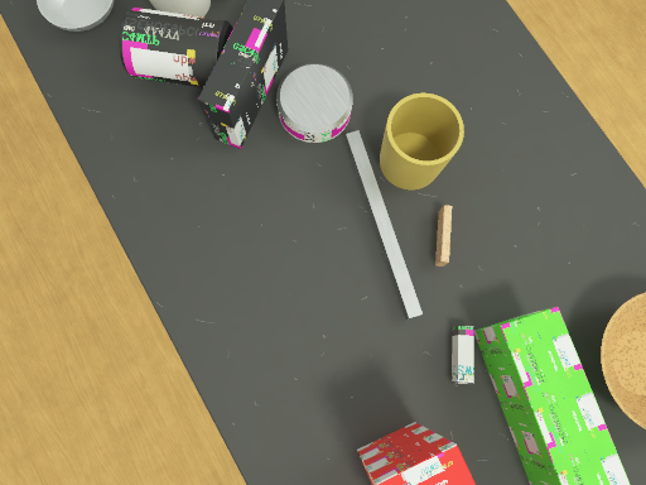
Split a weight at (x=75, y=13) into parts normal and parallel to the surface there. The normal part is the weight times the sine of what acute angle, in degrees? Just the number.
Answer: 90
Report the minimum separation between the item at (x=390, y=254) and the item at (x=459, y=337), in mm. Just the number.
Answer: 37
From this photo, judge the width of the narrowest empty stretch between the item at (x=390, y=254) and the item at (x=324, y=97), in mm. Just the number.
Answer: 9
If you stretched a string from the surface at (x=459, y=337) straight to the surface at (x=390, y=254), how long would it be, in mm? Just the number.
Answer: 111
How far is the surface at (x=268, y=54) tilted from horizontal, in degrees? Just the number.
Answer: 90
